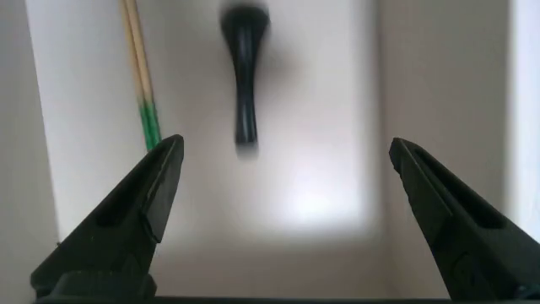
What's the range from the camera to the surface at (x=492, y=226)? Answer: 82 mm
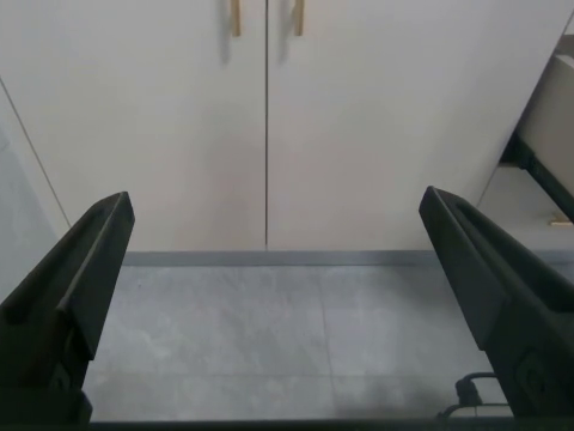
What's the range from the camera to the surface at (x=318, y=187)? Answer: 666 mm
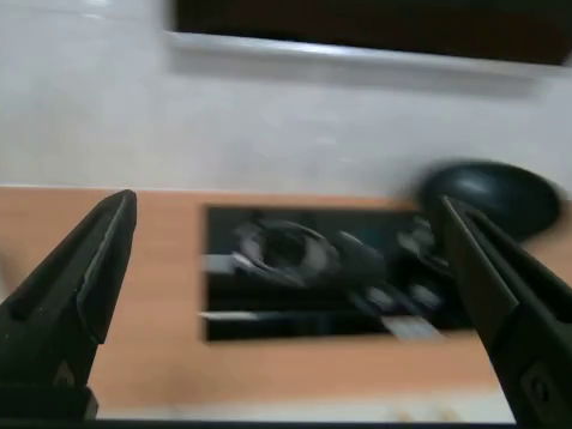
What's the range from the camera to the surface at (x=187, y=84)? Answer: 784 mm
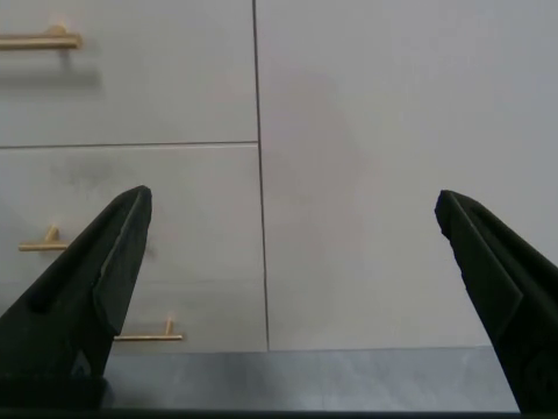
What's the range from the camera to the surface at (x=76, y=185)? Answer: 355 mm
